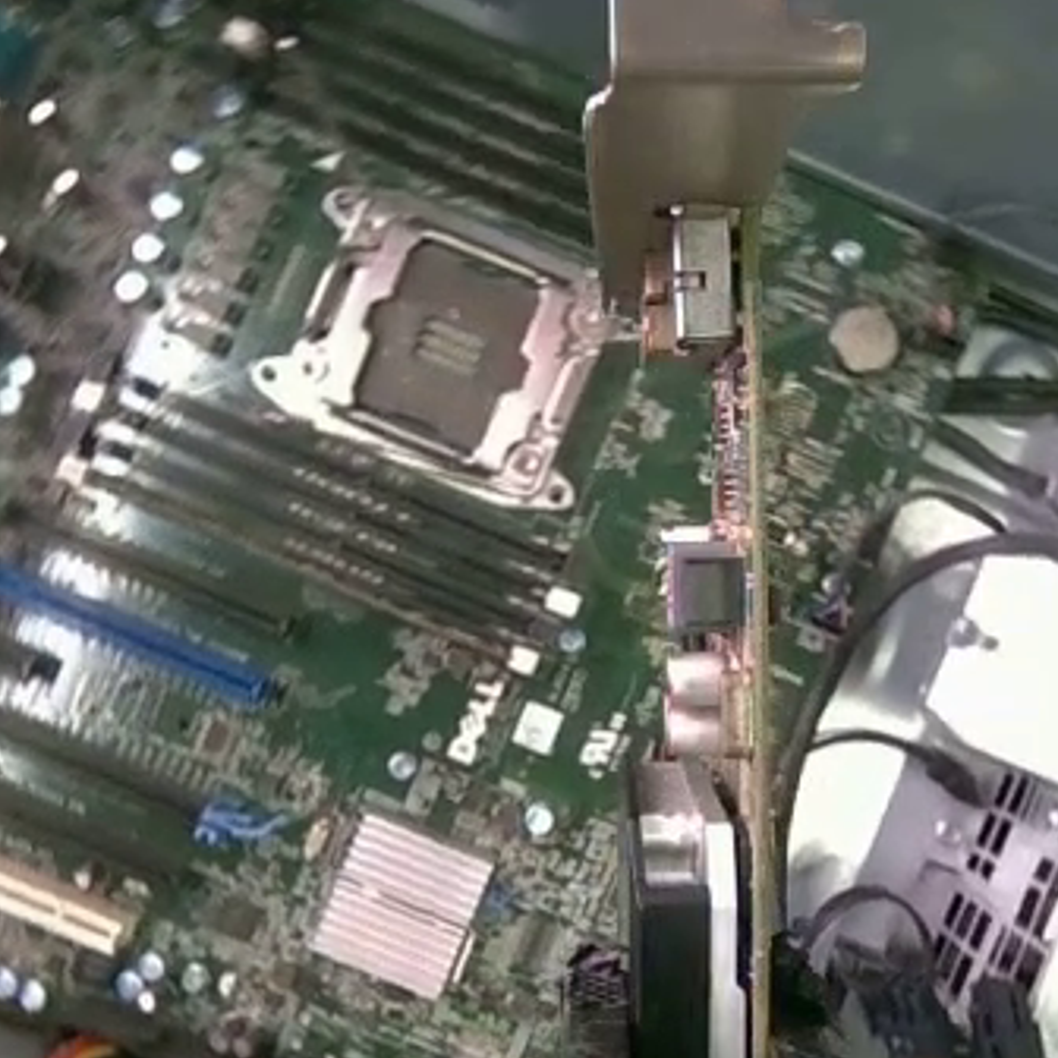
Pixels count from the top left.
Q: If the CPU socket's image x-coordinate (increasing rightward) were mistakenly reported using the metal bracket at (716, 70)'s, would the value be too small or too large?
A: too large
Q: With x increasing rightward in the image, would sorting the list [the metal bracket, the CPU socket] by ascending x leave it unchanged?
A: no
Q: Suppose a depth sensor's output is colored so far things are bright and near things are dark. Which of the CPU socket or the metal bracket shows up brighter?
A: the CPU socket
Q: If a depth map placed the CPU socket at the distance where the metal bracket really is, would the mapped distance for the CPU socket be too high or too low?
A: too low
